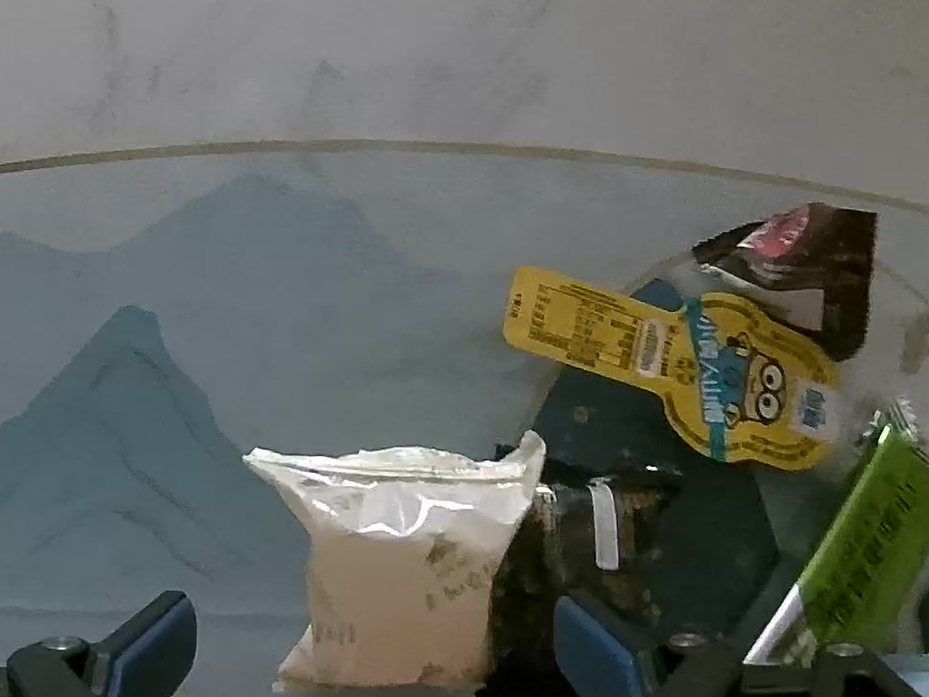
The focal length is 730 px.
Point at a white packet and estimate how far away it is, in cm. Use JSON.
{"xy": [409, 530], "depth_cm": 16.0}
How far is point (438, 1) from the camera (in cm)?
22.6
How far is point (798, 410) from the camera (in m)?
0.210
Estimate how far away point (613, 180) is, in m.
0.223
